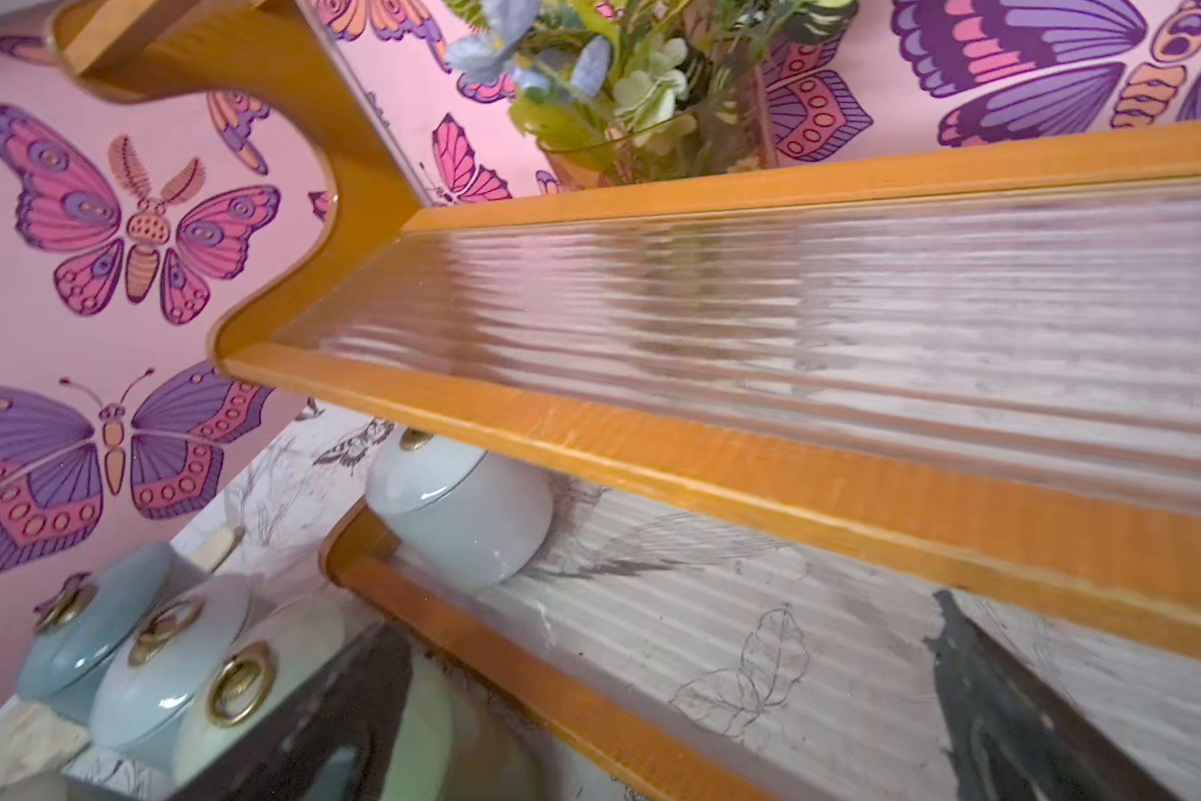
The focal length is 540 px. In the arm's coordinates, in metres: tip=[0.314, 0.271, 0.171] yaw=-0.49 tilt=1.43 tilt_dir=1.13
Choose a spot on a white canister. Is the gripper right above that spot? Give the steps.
White canister: at (462, 501)
Spot straight below the gripper: (693, 689)
Gap right in the image ≈ -0.136 m
Gap up in the image ≈ 0.128 m
Image right, in the arm's axes = (cos(yaw), sin(yaw)) = (cos(-0.49), sin(-0.49)) = (0.882, -0.471)
Image up, in the arm's axes = (-sin(yaw), cos(yaw)) = (0.471, 0.882)
Move = gap right × image right + gap up × image up = -0.136 × (0.882, -0.471) + 0.128 × (0.471, 0.882) = (-0.060, 0.177) m
Goal = tip + move = (0.314, 0.271) + (-0.060, 0.177) = (0.254, 0.448) m
Length of the move = √((-0.060)² + 0.177²) = 0.187 m
Lined up (within 0.02 m)? 0.187 ≥ 0.02, so no
